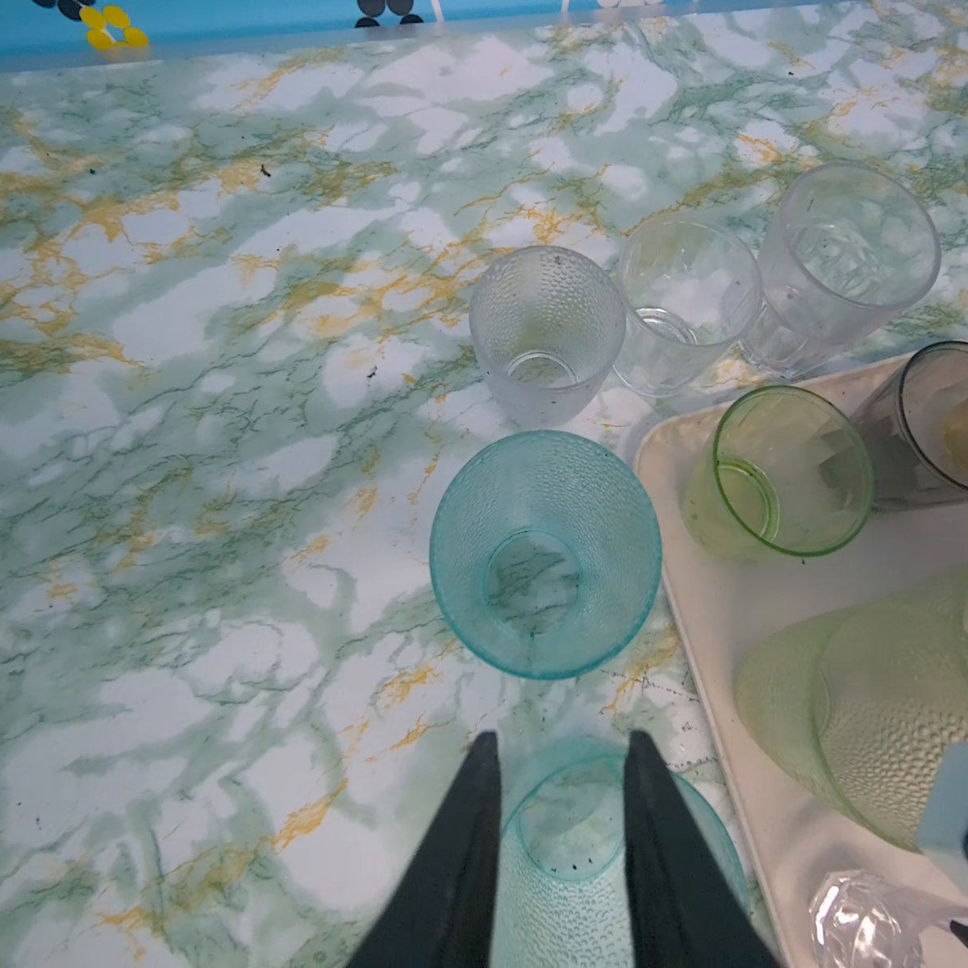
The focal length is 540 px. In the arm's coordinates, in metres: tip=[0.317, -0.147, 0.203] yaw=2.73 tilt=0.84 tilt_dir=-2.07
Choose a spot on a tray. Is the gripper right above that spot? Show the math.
Tray: at (732, 599)
Spot straight below the gripper: (515, 703)
Gap right in the image: about 0.116 m
Gap up in the image: about 0.049 m
Image right, in the arm's axes = (cos(yaw), sin(yaw)) = (cos(2.73), sin(2.73)) = (-0.916, 0.400)
Image up, in the arm's axes = (-sin(yaw), cos(yaw)) = (-0.400, -0.916)
Move = gap right * image right + gap up * image up = 0.116 * (-0.916, 0.400) + 0.049 * (-0.400, -0.916) = (-0.126, 0.002) m
Goal = tip + move = (0.317, -0.147) + (-0.126, 0.002) = (0.191, -0.145) m
Distance to move = sqrt((-0.126)^2 + 0.002^2) = 0.126 m
Lined up (within 0.02 m)? 0.126 >= 0.02, so no
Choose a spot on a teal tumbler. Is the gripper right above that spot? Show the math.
Teal tumbler: at (544, 536)
Spot straight below the gripper: (515, 703)
Gap right in the image: about 0.014 m
Gap up in the image: about 0.080 m
Image right, in the arm's axes = (cos(yaw), sin(yaw)) = (cos(2.73), sin(2.73)) = (-0.916, 0.400)
Image up, in the arm's axes = (-sin(yaw), cos(yaw)) = (-0.400, -0.916)
Move = gap right * image right + gap up * image up = 0.014 * (-0.916, 0.400) + 0.080 * (-0.400, -0.916) = (-0.045, -0.068) m
Goal = tip + move = (0.317, -0.147) + (-0.045, -0.068) = (0.272, -0.215) m
Distance to move = sqrt((-0.045)^2 + (-0.068)^2) = 0.082 m
Lined up (within 0.02 m)? 0.082 >= 0.02, so no
